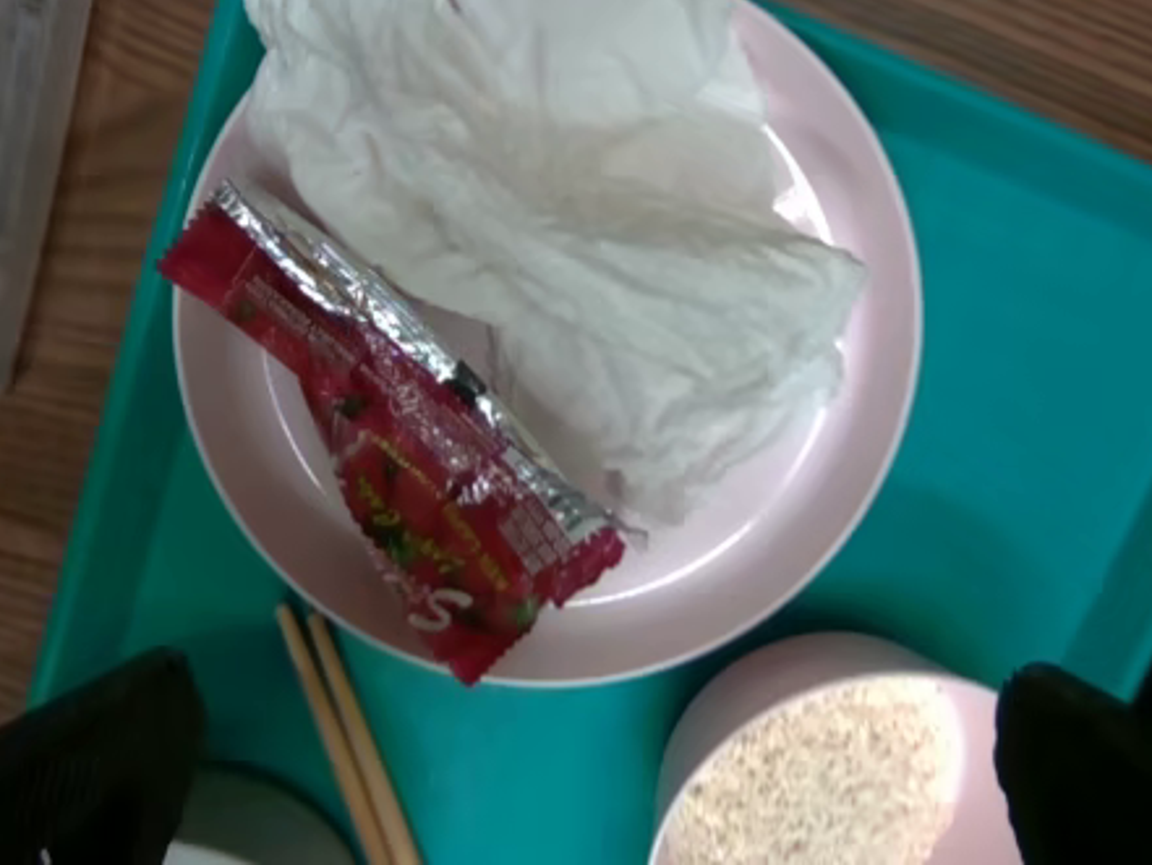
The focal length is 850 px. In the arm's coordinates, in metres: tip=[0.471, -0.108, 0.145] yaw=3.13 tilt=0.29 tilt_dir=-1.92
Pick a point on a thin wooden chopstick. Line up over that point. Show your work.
Thin wooden chopstick: at (395, 827)
Where the gripper would land: (549, 433)
Error right in the picture ~ -0.046 m
Error up in the picture ~ -0.124 m
Picture right, in the arm's axes = (cos(yaw), sin(yaw)) = (cos(3.13), sin(3.13)) = (-1.000, 0.012)
Picture up, in the arm's axes = (-sin(yaw), cos(yaw)) = (-0.012, -1.000)
Move = error right * picture right + error up * picture up = -0.046 * (-1.000, 0.012) + (-0.124) * (-0.012, -1.000) = (0.047, 0.123) m
Goal = tip + move = (0.471, -0.108) + (0.047, 0.123) = (0.518, 0.015) m
Length of the move = sqrt(0.047**2 + 0.123**2) = 0.132 m
Lined up before the move (within 0.02 m)? 0.132 >= 0.02, so no
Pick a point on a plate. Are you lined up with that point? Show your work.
Plate: at (724, 565)
Where the gripper would land: (549, 433)
Error right in the picture ~ 0.049 m
Error up in the picture ~ -0.039 m
Picture right, in the arm's axes = (cos(yaw), sin(yaw)) = (cos(3.13), sin(3.13)) = (-1.000, 0.012)
Picture up, in the arm's axes = (-sin(yaw), cos(yaw)) = (-0.012, -1.000)
Move = error right * picture right + error up * picture up = 0.049 * (-1.000, 0.012) + (-0.039) * (-0.012, -1.000) = (-0.049, 0.040) m
Goal = tip + move = (0.471, -0.108) + (-0.049, 0.040) = (0.422, -0.068) m
Length of the move = sqrt((-0.049)**2 + 0.040**2) = 0.063 m
Lined up (within 0.02 m)? 0.063 >= 0.02, so no
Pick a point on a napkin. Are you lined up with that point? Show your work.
Napkin: at (505, 108)
Where the gripper would land: (549, 433)
Error right in the picture ~ -0.011 m
Error up in the picture ~ 0.079 m
Picture right, in the arm's axes = (cos(yaw), sin(yaw)) = (cos(3.13), sin(3.13)) = (-1.000, 0.012)
Picture up, in the arm's axes = (-sin(yaw), cos(yaw)) = (-0.012, -1.000)
Move = error right * picture right + error up * picture up = -0.011 * (-1.000, 0.012) + 0.079 * (-0.012, -1.000) = (0.010, -0.079) m
Goal = tip + move = (0.471, -0.108) + (0.010, -0.079) = (0.481, -0.187) m
Length of the move = sqrt(0.010**2 + (-0.079)**2) = 0.080 m
Lined up (within 0.02 m)? 0.080 >= 0.02, so no
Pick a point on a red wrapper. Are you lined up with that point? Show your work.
Red wrapper: at (492, 539)
Where the gripper would land: (549, 433)
Error right in the picture ~ -0.015 m
Error up in the picture ~ -0.028 m
Picture right, in the arm's axes = (cos(yaw), sin(yaw)) = (cos(3.13), sin(3.13)) = (-1.000, 0.012)
Picture up, in the arm's axes = (-sin(yaw), cos(yaw)) = (-0.012, -1.000)
Move = error right * picture right + error up * picture up = -0.015 * (-1.000, 0.012) + (-0.028) * (-0.012, -1.000) = (0.015, 0.028) m
Goal = tip + move = (0.471, -0.108) + (0.015, 0.028) = (0.486, -0.080) m
Length of the move = sqrt(0.015**2 + 0.028**2) = 0.032 m
Lined up (within 0.02 m)? 0.032 >= 0.02, so no
